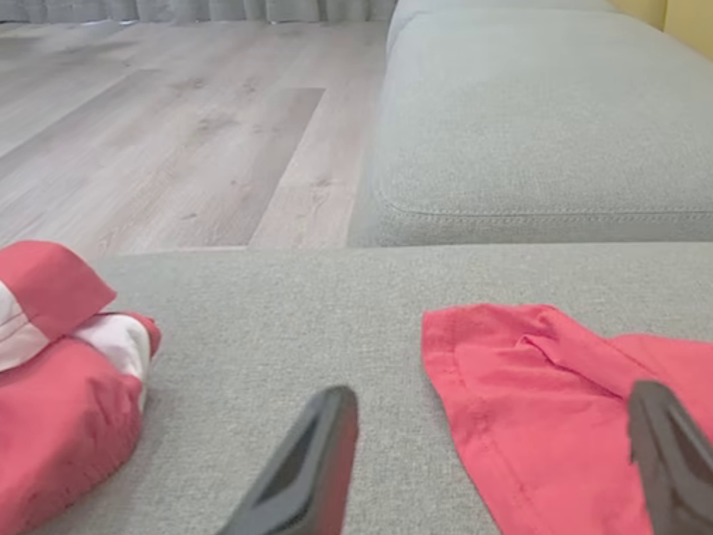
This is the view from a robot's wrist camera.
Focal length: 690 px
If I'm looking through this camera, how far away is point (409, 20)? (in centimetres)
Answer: 159.2 cm
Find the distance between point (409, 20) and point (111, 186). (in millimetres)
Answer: 771 mm
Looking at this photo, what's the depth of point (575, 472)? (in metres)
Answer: 0.249 m
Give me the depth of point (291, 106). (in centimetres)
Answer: 229.1 cm
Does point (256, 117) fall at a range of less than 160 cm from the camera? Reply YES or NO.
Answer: NO
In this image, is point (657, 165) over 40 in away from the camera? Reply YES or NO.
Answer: NO
